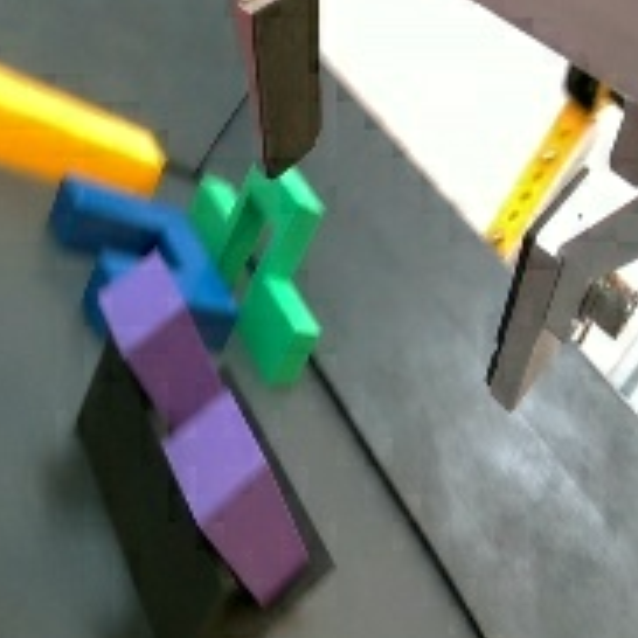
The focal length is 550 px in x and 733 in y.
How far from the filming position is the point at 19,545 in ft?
0.772

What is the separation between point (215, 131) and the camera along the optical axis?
634mm

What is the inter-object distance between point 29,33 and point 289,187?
0.801ft

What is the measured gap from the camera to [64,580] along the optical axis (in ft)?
0.776

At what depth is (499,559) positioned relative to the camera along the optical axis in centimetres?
40.0

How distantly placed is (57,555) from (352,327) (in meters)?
0.311

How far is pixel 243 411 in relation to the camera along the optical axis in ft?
1.077

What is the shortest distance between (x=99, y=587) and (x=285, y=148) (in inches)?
7.04

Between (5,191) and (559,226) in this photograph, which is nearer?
(559,226)

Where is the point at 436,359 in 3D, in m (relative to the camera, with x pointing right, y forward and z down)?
(0.105, 0.484, 0.027)

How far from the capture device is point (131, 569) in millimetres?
256

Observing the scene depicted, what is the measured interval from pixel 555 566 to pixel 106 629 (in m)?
0.315

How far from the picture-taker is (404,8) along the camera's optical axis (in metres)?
0.662

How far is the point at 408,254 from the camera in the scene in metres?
0.539

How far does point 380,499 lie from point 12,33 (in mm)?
411

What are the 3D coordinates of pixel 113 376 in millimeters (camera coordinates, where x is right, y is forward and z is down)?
(-100, 274, 22)

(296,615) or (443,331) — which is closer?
(296,615)

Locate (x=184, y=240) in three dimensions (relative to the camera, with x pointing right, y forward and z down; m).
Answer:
(-0.103, 0.432, -0.045)

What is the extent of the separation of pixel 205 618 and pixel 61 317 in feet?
0.618

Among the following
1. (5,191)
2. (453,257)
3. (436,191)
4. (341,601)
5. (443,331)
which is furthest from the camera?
(436,191)

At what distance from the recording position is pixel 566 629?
37.3 centimetres

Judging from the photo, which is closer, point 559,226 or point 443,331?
point 559,226

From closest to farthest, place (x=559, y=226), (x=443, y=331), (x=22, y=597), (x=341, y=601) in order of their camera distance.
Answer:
(x=559, y=226)
(x=22, y=597)
(x=341, y=601)
(x=443, y=331)
